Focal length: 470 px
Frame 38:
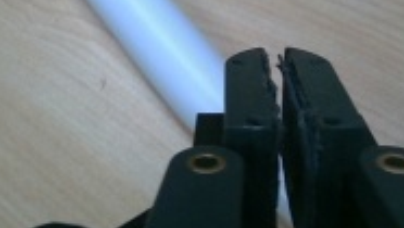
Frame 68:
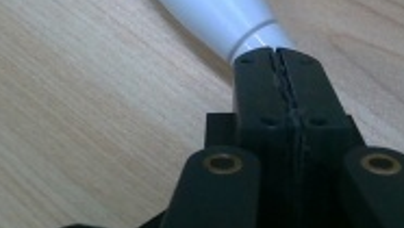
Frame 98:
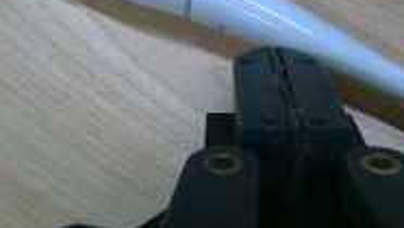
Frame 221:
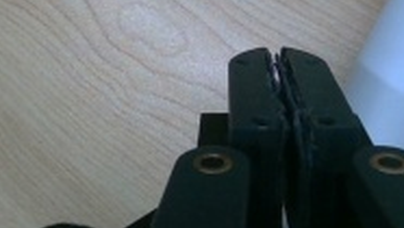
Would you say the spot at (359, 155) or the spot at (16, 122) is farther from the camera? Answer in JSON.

{"estimate": "spot at (16, 122)"}

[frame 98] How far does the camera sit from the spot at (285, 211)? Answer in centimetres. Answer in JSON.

{"estimate_cm": 7.9}

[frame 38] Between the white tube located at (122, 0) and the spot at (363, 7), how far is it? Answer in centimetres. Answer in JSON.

{"estimate_cm": 9.0}

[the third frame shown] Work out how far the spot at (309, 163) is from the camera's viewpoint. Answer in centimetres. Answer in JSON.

{"estimate_cm": 7.5}

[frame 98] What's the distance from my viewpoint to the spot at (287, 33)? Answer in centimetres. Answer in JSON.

{"estimate_cm": 8.9}

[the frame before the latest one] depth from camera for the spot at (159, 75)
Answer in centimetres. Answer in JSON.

{"estimate_cm": 12.0}

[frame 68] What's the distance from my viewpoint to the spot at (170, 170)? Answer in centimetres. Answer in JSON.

{"estimate_cm": 12.6}

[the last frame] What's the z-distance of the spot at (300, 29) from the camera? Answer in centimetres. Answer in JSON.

{"estimate_cm": 13.2}

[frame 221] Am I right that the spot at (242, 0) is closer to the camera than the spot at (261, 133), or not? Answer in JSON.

{"estimate": false}

